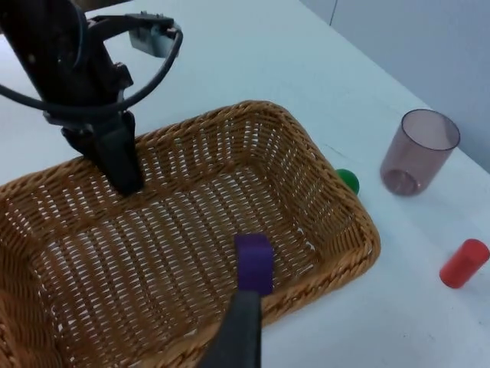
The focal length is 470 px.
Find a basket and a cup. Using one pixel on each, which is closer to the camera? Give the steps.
Basket: at (337, 222), depth ≈ 46.4 cm
Cup: at (420, 150), depth ≈ 55.1 cm
Depths: 46.4 < 55.1
Closer: basket
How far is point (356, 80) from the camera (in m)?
0.772
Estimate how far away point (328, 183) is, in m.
0.463
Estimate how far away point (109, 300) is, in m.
0.468
